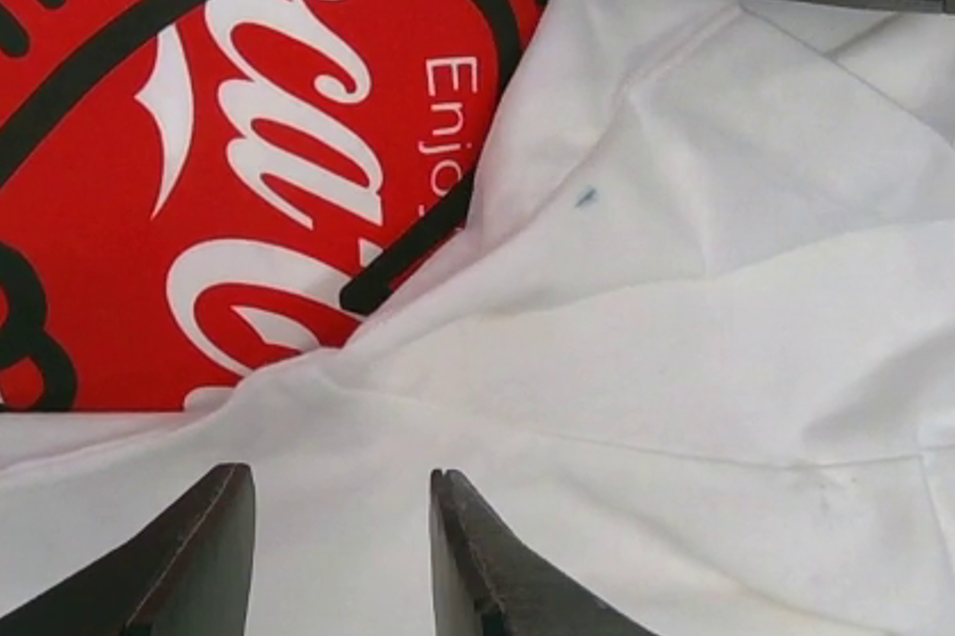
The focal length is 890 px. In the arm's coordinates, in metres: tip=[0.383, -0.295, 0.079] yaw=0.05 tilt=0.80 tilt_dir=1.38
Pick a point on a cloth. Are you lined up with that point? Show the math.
Cloth: at (751, 340)
Going straight down, the gripper lands at: (284, 422)
Gap right in the image ~ 0.126 m
Gap up in the image ~ 0.018 m
Image right, in the arm's axes = (cos(yaw), sin(yaw)) = (cos(0.05), sin(0.05)) = (0.999, 0.050)
Image up, in the arm's axes = (-sin(yaw), cos(yaw)) = (-0.050, 0.999)
Move = gap right * image right + gap up * image up = 0.126 * (0.999, 0.050) + 0.018 * (-0.050, 0.999) = (0.125, 0.024) m
Target = tip + move = (0.383, -0.295) + (0.125, 0.024) = (0.508, -0.271) m
Length of the move = sqrt(0.125**2 + 0.024**2) = 0.127 m
Lined up (within 0.02 m)? 0.127 >= 0.02, so no
